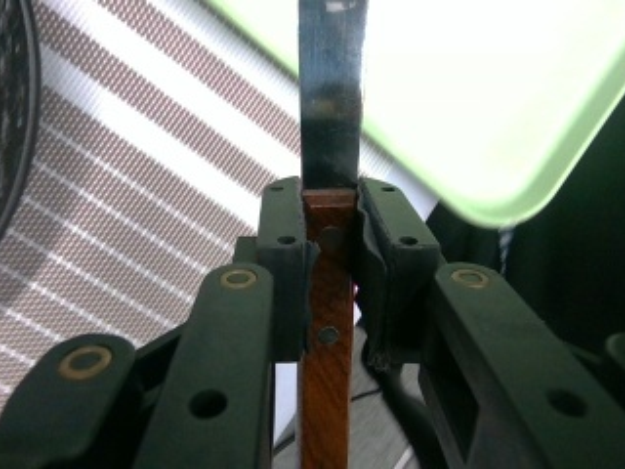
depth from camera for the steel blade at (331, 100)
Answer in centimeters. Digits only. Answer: 9.4
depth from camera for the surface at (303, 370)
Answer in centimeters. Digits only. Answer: 10.5
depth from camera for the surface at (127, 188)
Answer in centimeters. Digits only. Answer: 15.6
